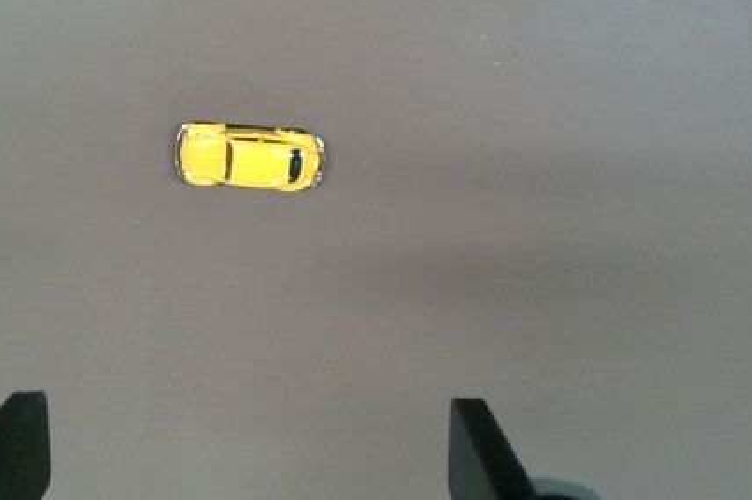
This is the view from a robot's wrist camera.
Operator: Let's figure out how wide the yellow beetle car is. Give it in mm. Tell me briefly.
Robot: The yellow beetle car measures 46 mm across.
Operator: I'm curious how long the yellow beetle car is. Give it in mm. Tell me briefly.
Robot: The estimate for the length of the yellow beetle car is 112 mm.
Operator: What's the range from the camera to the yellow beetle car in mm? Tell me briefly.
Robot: The yellow beetle car has a depth from the camera of 503 mm.
